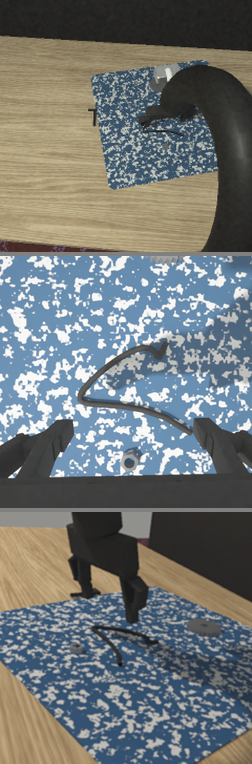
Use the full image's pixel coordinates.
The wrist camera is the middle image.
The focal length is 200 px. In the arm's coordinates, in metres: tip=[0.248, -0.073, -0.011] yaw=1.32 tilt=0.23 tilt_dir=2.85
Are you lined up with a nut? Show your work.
Nut: pixel (129, 466)
Where the gripper would land: (133, 412)
Gap right in the image: about -0.004 m
Gap up in the image: about -0.053 m
Image right, in the arm's axes = (cos(yaw), sin(yaw)) = (cos(1.32), sin(1.32)) = (0.248, 0.969)
Image up, in the arm's axes = (-sin(yaw), cos(yaw)) = (-0.969, 0.248)
Move = gap right * image right + gap up * image up = -0.004 * (0.248, 0.969) + (-0.053) * (-0.969, 0.248) = (0.050, -0.017) m
Goal = tip + move = (0.248, -0.073) + (0.050, -0.017) = (0.298, -0.090) m
Distance to move = sqrt(0.050^2 + (-0.017)^2) = 0.053 m
Lined up (within 0.02 m)? 0.053 >= 0.02, so no
